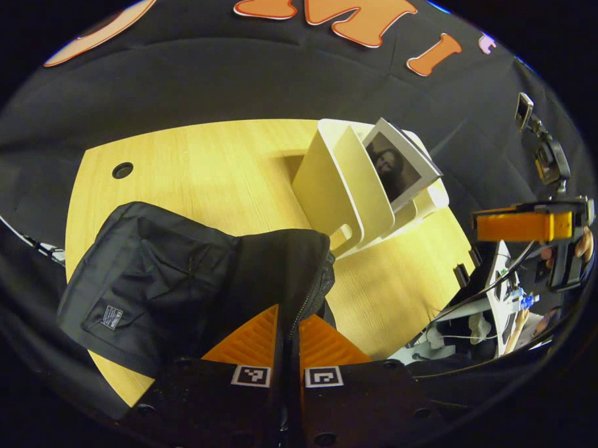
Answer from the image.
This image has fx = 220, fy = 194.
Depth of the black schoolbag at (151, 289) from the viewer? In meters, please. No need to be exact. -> 0.24 m
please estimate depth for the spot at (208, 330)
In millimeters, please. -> 250 mm
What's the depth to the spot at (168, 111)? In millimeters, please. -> 371 mm
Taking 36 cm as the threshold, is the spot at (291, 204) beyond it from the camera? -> Yes
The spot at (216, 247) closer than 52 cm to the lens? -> Yes
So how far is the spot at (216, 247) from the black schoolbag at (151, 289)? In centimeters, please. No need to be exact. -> 13 cm
